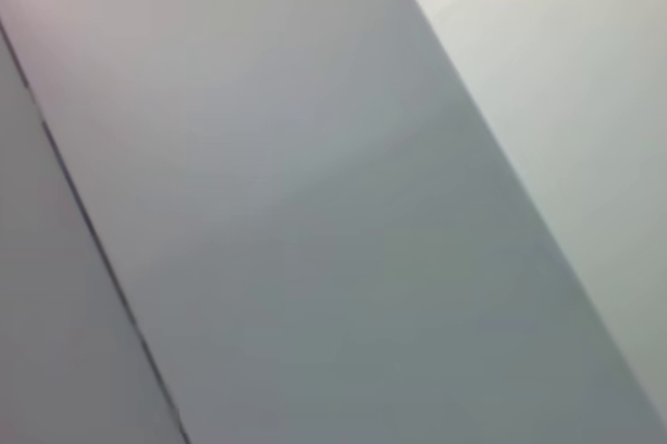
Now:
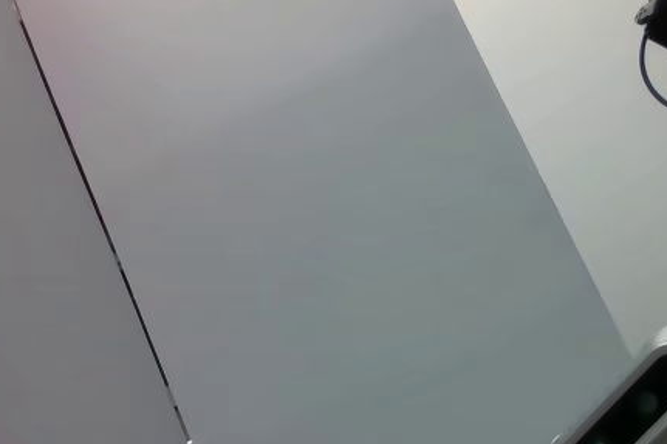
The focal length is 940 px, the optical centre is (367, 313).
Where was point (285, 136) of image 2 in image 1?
[311, 226]
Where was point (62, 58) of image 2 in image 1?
[89, 158]
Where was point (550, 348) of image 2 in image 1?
[585, 427]
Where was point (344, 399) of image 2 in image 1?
out of view
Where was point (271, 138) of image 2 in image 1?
[297, 228]
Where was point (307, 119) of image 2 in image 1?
[332, 209]
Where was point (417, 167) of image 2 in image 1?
[442, 252]
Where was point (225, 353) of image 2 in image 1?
[258, 442]
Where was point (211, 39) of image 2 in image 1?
[235, 135]
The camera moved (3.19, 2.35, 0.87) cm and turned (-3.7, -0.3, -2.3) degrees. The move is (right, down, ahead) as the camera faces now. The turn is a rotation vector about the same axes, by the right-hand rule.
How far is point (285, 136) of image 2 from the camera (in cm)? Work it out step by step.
Same point in image 1: (311, 226)
Lens distortion: small
Without the rotation = (311, 226) rotated by (3.7, 0.3, 2.3) degrees = (320, 162)
Shift in x = 320 − 285 = 35 px
Pixels from centre = 320 − 367 = -47 px
Depth = (focal length × move right − pixels from centre × move ahead) / shift = (940 × 3.19 − (-47) × 0.87) / 35 = (2998.6 − (-40.89)) / 35 = 3039.49 / 35 = 86.8 cm
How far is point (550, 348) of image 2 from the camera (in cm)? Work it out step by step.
Same point in image 1: (585, 427)
Lens distortion: small
Without the rotation = (585, 427) rotated by (3.7, 0.3, 2.3) degrees = (585, 375)
Shift in x = 585 − 550 = 35 px
Pixels from centre = 585 − 367 = 218 px
Depth = (focal length × move right − pixels from centre × move ahead) / shift = (940 × 3.19 − 218 × 0.87) / 35 = (2998.6 − 189.66) / 35 = 2808.94 / 35 = 80.3 cm
